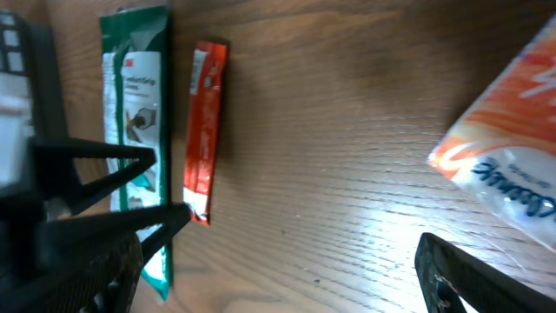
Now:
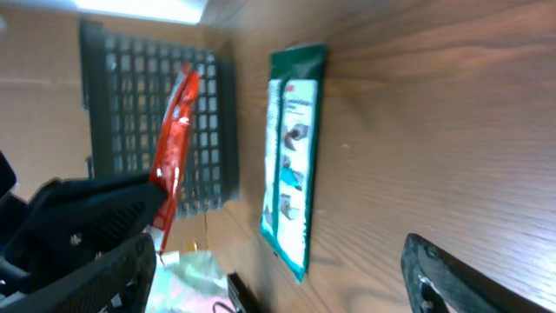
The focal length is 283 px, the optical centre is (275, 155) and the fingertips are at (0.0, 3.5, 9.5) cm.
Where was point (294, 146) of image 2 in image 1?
[139, 137]
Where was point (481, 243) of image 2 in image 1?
[351, 226]
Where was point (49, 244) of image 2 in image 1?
out of view
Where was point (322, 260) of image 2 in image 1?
[188, 269]
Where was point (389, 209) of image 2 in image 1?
[258, 202]
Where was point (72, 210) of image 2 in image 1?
out of view
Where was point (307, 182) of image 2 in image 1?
[161, 180]
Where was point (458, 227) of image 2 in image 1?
[326, 213]
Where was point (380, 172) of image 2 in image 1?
[245, 161]
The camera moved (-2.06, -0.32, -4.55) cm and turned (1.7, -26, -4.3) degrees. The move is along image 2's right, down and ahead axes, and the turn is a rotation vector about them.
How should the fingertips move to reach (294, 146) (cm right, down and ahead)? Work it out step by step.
Same point in image 1: (139, 137)
Lens distortion: small
With the camera's turn undone = (139, 137) rotated by (-1.7, 26, 4.3) degrees = (278, 142)
Shift in x = 278 − 294 = -16 px
Pixels from centre = 278 − 275 = 3 px
Depth = (focal length × move right − pixels from centre × move ahead) / shift = (283 × (-2.06) − 3 × (-4.55)) / (-16) = (-582.98 − (-13.65)) / (-16) = -569.33 / (-16) = 35.6 cm
Right of the camera = (x − centre x) × depth / focal length = (294 − 275) × 35.6 / 283 = 2.4 cm
Down from the camera = (y − centre y) × depth / focal length = (146 − 155) × 35.6 / 283 = -1.1 cm
From the fingertips = (right, down, depth) − fingertips = (2.4, -1.1, 35.6) − (0.0, 3.5, 9.5) = (2.4, -4.6, 26.1) cm
Would the fingertips close on that exact spot? no
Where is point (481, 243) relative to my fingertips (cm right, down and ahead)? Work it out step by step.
Same point in image 1: (351, 226)
Lens distortion: small, but the shift is too small to rely on once the turn is undone
Estimated depth ≈ 17.4 cm
Right of the camera ≈ 12.9 cm
Down from the camera ≈ 5.5 cm
From the fingertips = (right, down, depth) − fingertips = (12.9, 5.5, 17.4) − (0.0, 3.5, 9.5) = (12.9, 2.0, 7.9) cm
Would the fingertips close on that exact spot? no
